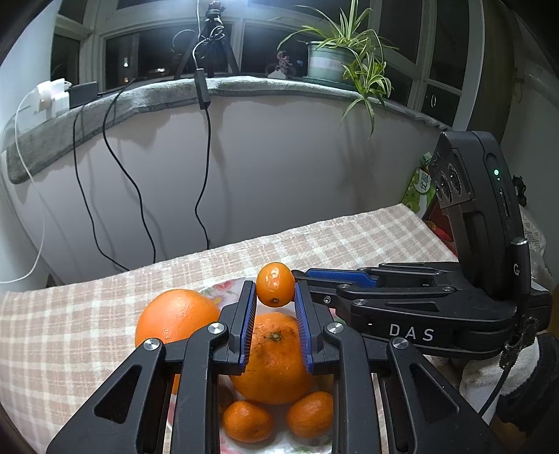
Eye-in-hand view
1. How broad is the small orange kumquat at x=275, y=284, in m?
The small orange kumquat at x=275, y=284 has a width of 0.022 m.
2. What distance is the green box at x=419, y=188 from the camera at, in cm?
The camera is separated from the green box at x=419, y=188 by 67.2 cm.
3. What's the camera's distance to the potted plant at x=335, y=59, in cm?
The estimated depth of the potted plant at x=335, y=59 from the camera is 35.5 cm.
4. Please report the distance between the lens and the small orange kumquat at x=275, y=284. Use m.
The small orange kumquat at x=275, y=284 sits 0.116 m from the camera.
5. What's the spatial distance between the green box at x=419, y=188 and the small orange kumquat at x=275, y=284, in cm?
The estimated distance from the small orange kumquat at x=275, y=284 to the green box at x=419, y=188 is 80.6 cm.
